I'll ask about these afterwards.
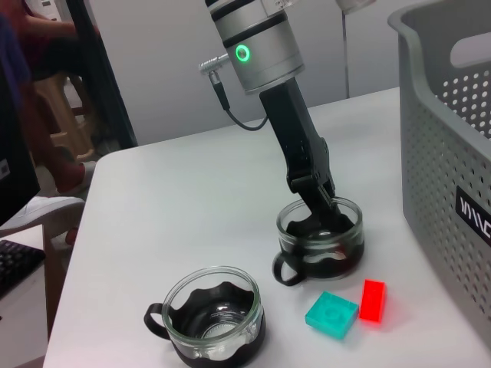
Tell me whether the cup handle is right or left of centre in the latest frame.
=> Left
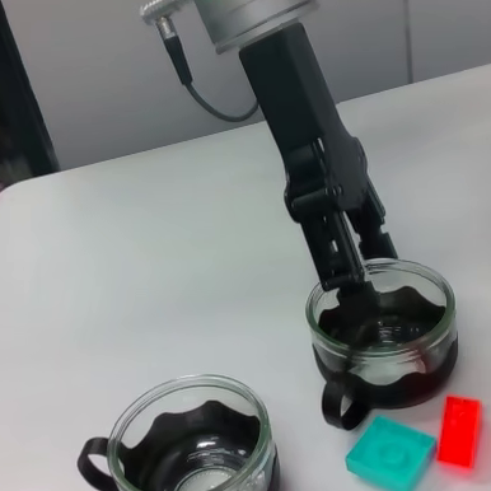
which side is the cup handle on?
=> Right
